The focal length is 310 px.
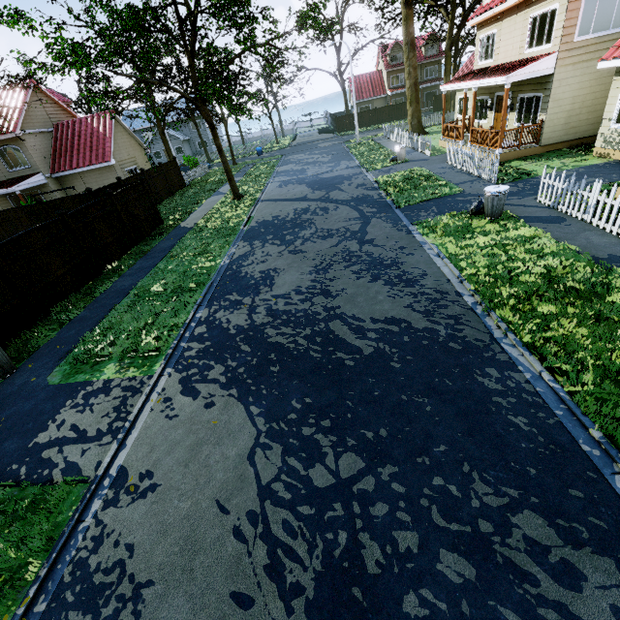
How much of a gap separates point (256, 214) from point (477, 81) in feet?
42.3

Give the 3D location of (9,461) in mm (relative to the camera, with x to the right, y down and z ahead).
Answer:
(-5159, 2600, 5316)

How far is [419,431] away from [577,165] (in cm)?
1422

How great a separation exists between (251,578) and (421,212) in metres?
11.8

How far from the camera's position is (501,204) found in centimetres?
944

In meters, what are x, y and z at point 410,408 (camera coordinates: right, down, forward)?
(1.56, 1.53, 4.81)

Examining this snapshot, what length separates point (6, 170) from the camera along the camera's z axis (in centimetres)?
2383

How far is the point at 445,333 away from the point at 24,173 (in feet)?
106

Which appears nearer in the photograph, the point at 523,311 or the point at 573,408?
the point at 573,408

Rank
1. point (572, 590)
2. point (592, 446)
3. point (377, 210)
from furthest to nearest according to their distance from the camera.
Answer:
point (377, 210)
point (592, 446)
point (572, 590)

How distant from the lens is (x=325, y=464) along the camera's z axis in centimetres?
431

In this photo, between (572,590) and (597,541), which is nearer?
(572,590)

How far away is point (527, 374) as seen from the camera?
195 inches

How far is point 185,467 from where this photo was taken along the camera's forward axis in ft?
15.4

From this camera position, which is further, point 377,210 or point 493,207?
point 377,210

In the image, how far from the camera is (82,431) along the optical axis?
18.5ft

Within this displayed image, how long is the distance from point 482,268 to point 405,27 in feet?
88.8

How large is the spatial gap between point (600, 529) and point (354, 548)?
2552mm

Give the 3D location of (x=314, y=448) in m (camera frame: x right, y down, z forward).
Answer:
(0.06, 2.03, 4.55)

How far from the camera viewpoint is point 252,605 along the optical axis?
3207mm

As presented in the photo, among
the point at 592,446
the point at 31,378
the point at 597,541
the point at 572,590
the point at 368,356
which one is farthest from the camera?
the point at 31,378

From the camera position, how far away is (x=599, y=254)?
719 centimetres

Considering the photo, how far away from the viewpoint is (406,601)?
3.02 m
